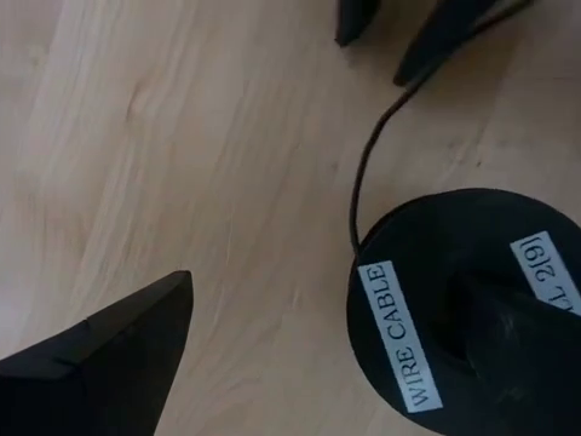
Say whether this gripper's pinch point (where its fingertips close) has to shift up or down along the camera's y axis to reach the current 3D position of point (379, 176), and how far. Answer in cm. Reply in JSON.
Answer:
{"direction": "up", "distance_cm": 3.5}

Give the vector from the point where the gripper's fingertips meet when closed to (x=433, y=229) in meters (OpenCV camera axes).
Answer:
(0.029, -0.017, -0.007)

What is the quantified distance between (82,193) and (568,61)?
0.182m

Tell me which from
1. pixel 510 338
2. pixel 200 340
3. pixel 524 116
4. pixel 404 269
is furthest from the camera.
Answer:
pixel 200 340

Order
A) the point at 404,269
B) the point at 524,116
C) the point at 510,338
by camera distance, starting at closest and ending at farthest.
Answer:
1. the point at 510,338
2. the point at 404,269
3. the point at 524,116

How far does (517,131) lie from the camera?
0.430ft

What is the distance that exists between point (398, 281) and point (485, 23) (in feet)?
0.311

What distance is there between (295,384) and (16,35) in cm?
18.3

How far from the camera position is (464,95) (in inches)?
5.26

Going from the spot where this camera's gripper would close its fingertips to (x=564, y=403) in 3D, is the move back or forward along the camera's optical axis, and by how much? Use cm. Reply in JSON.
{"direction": "back", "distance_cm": 4.1}

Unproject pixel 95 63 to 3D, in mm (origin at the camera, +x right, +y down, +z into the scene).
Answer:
(-79, -62, 156)

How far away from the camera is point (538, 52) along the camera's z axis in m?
0.129

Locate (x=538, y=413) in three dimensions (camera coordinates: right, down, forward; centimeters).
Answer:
(4.7, 3.7, 7.5)

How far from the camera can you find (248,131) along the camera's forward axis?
0.146m

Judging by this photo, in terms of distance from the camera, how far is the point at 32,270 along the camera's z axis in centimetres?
16.3

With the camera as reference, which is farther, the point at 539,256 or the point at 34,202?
the point at 34,202

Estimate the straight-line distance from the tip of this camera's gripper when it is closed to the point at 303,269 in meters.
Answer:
0.034

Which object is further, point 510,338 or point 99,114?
point 99,114

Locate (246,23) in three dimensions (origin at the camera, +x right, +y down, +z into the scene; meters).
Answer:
(-0.017, -0.072, 0.146)

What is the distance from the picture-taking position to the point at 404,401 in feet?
0.338

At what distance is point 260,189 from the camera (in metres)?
0.146

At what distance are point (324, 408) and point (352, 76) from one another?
12.1 cm

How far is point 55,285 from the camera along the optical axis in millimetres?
161

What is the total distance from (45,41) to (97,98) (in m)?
0.035

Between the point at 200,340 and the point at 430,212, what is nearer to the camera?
the point at 430,212

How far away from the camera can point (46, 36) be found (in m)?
0.160

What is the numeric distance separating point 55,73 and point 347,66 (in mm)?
119
